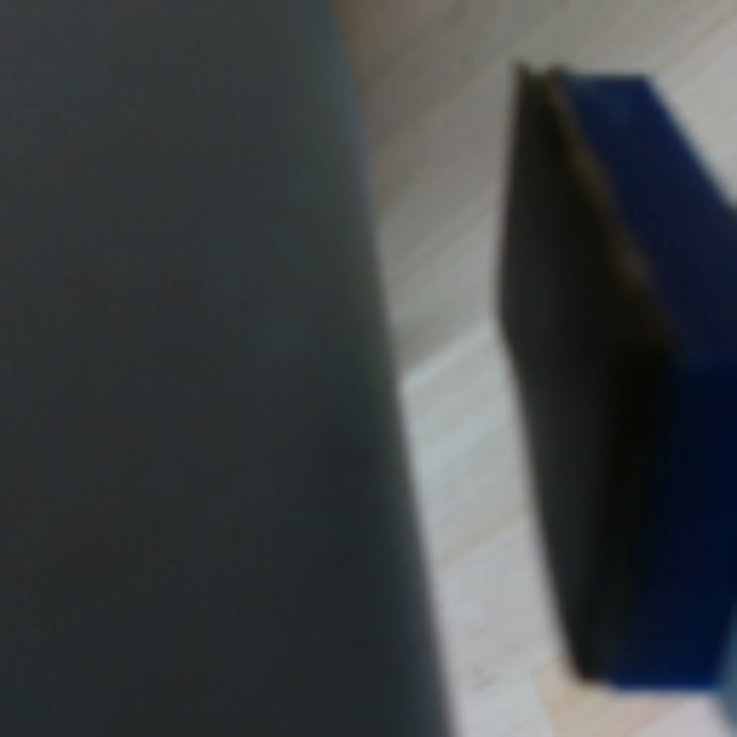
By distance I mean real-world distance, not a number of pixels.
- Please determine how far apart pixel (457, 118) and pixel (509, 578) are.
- 7.9 cm
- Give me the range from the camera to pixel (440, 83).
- 10.7 cm
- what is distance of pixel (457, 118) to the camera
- 11.0 cm
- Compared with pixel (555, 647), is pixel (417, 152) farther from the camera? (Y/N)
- N
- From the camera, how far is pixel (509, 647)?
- 16.3 cm
